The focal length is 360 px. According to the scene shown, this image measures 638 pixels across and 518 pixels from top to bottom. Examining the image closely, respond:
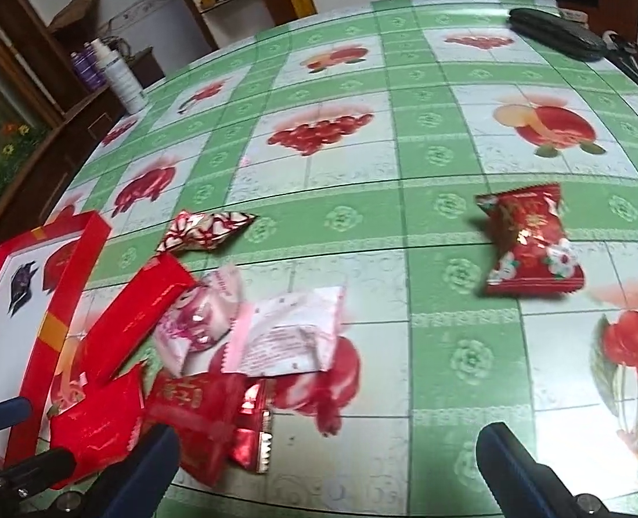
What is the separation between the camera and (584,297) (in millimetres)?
150

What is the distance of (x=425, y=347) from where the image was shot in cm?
16.3

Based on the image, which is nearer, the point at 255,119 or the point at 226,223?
the point at 226,223

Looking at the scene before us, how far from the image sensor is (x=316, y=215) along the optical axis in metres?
0.237

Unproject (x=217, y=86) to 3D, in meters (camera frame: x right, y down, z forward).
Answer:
(-0.149, -0.264, 0.475)

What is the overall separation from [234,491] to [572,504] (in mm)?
150

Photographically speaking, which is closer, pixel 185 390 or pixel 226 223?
pixel 185 390

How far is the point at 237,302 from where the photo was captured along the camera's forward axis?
194 millimetres

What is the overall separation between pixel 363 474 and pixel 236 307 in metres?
0.111

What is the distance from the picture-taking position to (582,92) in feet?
0.841

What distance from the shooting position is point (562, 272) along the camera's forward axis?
5.65 inches

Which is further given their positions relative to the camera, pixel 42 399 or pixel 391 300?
pixel 42 399

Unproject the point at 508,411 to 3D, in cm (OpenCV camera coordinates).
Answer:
(8.5, 6.5, 13.2)

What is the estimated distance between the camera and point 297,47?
48.0 centimetres

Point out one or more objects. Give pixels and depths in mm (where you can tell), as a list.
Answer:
- box (2, 323)
- black case (554, 33)
- white bottle (121, 77): 502 mm
- red floral packet (530, 242): 149 mm

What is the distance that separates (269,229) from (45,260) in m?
0.309

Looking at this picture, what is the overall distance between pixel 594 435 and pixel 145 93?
760mm

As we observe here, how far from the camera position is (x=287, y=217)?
244mm
